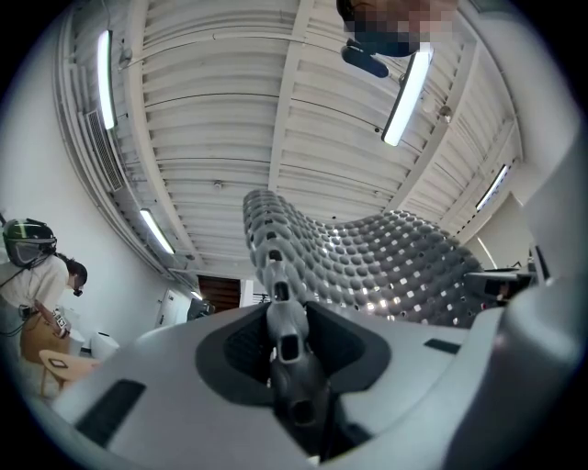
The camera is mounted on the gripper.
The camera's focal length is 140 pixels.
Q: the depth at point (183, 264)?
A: 301.8 cm
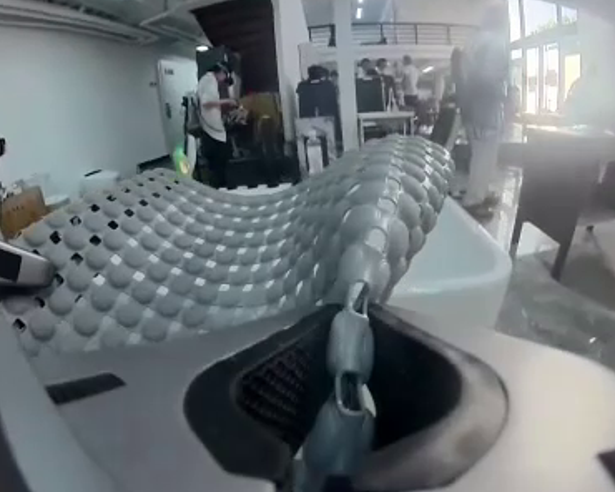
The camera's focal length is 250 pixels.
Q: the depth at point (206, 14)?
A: 272.6 cm
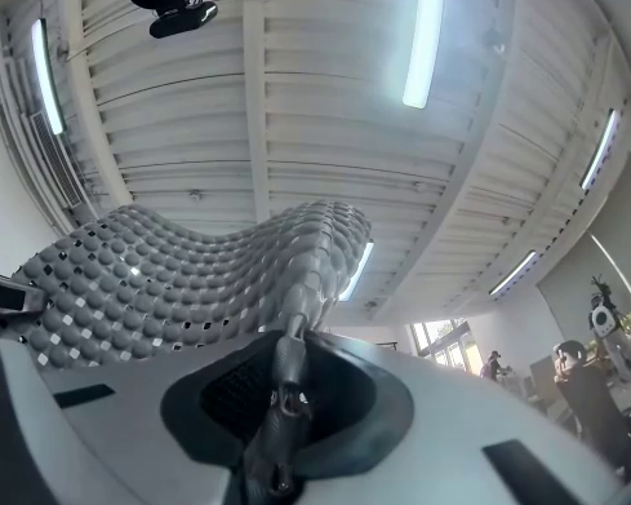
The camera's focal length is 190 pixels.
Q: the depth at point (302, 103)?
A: 120.3 cm
